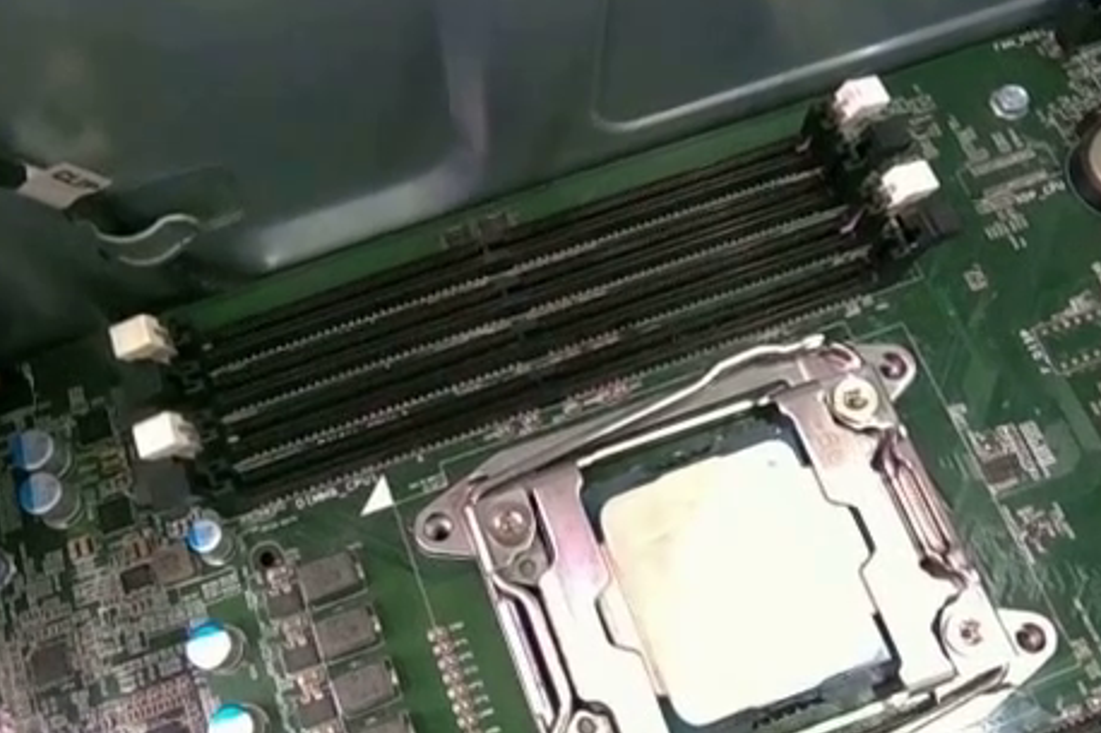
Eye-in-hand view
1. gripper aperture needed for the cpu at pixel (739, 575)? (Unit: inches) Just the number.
1.8
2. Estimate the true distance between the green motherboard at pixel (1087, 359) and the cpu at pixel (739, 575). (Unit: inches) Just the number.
3.4
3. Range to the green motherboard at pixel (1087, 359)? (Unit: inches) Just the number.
7.4
